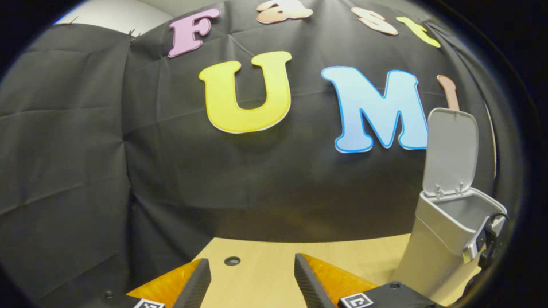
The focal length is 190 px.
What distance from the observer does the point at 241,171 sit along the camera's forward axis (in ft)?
2.016

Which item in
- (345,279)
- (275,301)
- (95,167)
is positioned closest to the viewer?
(345,279)

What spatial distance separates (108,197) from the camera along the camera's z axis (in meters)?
0.552

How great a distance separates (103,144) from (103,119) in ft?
0.485

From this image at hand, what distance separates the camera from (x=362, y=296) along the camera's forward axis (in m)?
0.057

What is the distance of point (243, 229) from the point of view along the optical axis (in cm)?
63.5

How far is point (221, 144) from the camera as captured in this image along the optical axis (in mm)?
623

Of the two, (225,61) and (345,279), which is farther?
(225,61)

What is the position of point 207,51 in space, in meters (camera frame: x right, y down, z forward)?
(-0.251, -0.503, 0.624)

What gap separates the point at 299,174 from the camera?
586mm

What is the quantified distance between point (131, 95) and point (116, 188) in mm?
550

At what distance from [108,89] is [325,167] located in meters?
1.072

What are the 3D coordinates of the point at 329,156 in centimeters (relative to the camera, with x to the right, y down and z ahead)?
(17.8, 0.4, 57.0)

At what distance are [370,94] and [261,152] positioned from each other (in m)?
0.438

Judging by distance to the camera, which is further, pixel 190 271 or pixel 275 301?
pixel 275 301

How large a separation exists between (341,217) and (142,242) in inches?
37.95

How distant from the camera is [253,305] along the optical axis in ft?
0.989

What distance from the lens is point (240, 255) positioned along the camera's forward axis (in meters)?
0.553

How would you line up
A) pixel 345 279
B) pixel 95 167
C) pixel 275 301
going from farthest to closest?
pixel 95 167
pixel 275 301
pixel 345 279

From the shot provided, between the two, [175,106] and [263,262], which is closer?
[263,262]

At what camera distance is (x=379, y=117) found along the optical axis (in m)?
0.522

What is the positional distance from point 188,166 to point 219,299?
1.769ft

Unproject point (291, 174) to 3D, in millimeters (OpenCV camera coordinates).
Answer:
(58, 72, 590)
